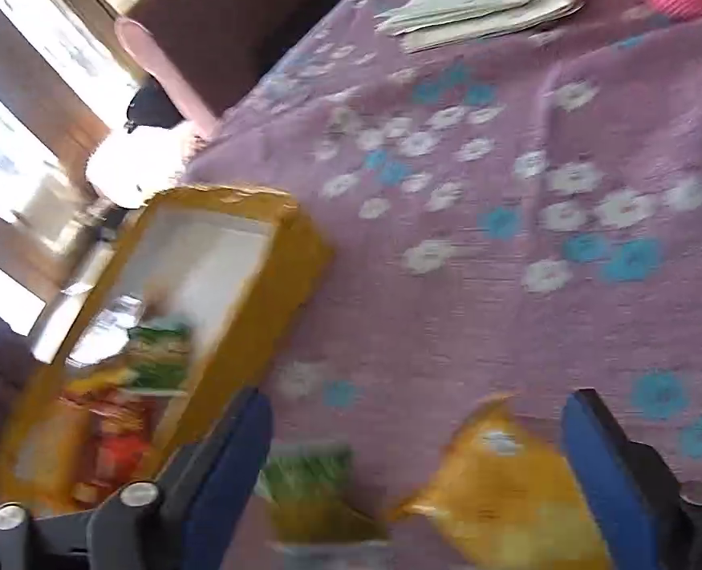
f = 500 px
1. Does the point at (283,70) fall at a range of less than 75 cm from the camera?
Yes.
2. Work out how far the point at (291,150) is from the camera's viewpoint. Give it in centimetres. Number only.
40.8
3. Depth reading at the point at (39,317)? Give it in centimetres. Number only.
274.7
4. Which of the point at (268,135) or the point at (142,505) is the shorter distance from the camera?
point at (142,505)
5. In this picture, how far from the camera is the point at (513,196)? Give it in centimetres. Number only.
25.3
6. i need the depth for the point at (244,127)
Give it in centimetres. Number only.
48.2
